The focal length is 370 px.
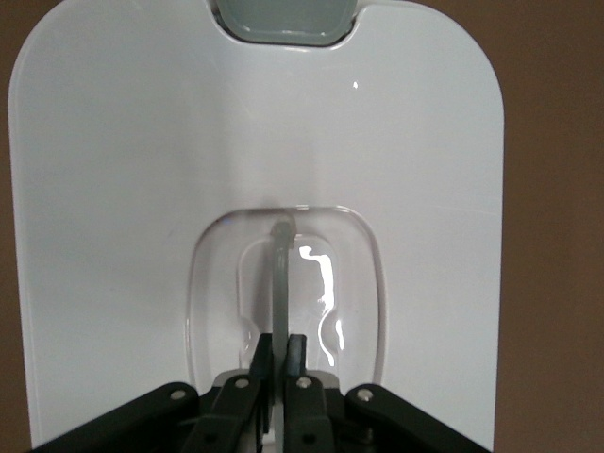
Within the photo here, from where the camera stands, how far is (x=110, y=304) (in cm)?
16.2

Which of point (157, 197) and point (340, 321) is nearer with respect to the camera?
point (157, 197)

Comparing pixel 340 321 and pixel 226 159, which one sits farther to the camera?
pixel 340 321

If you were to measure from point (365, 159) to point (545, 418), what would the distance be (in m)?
0.41

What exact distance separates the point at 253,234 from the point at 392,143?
0.08 m

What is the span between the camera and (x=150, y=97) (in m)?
0.16

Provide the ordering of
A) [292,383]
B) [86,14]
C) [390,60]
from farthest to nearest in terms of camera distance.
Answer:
[390,60]
[86,14]
[292,383]

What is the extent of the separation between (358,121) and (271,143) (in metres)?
0.04

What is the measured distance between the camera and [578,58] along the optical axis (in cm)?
37.7

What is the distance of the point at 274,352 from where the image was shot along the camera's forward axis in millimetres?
148

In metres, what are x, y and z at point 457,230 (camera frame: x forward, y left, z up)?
(0.191, -0.080, 0.000)

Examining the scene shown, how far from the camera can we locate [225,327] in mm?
179

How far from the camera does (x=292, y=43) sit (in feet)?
0.54

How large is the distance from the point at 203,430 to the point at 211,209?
0.10 m

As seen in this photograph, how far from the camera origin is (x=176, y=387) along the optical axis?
113 millimetres

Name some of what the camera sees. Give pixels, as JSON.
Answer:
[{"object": "clear handle", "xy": [281, 274]}]

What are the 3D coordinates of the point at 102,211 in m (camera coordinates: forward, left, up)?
(0.157, 0.088, 0.008)

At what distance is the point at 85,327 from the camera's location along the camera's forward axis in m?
0.16
